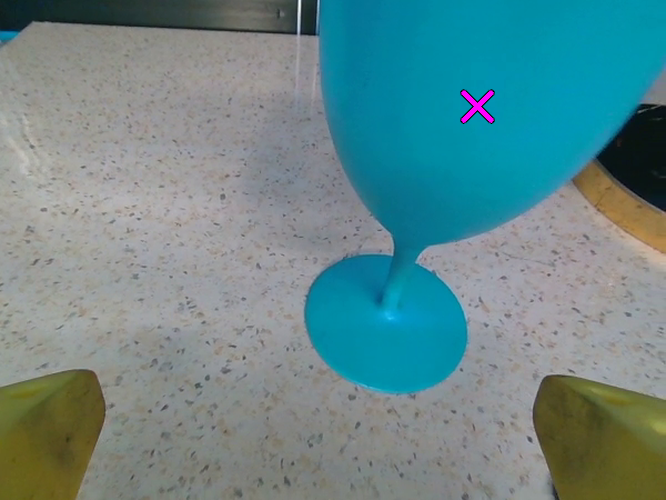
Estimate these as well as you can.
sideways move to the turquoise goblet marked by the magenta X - 3cm to the right
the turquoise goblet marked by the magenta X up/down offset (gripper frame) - 6cm up
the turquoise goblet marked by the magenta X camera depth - 8cm
